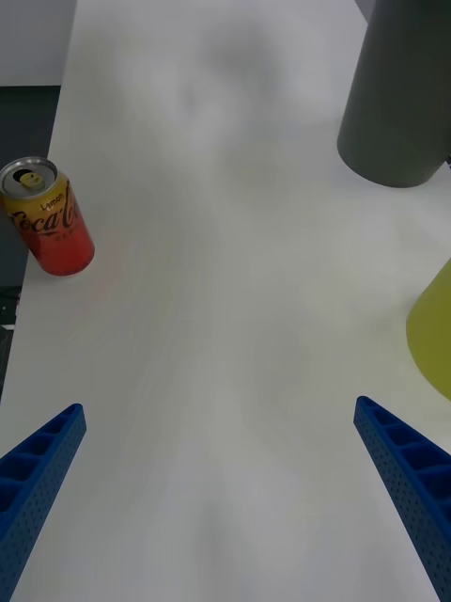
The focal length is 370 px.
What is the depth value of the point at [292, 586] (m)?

0.296 m.

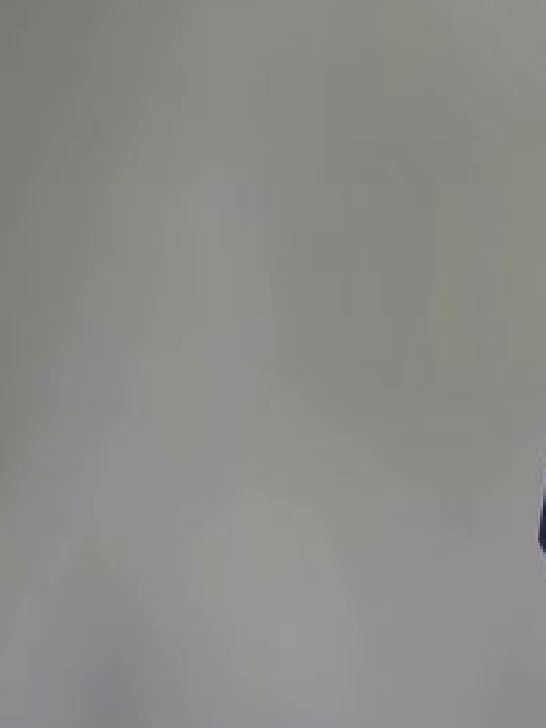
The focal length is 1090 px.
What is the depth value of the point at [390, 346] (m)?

0.375 m.

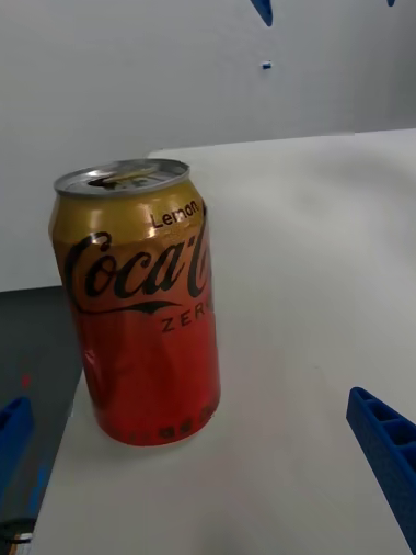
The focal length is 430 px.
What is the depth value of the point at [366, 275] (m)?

0.345 m.

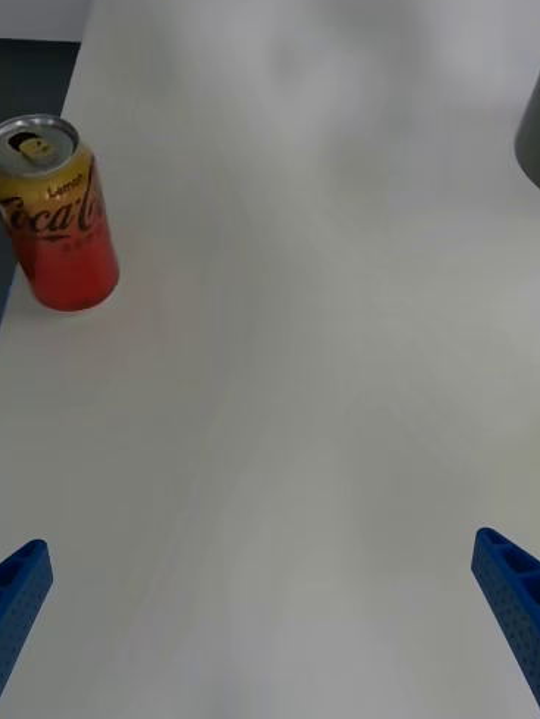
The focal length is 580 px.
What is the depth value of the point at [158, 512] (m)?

0.341 m.

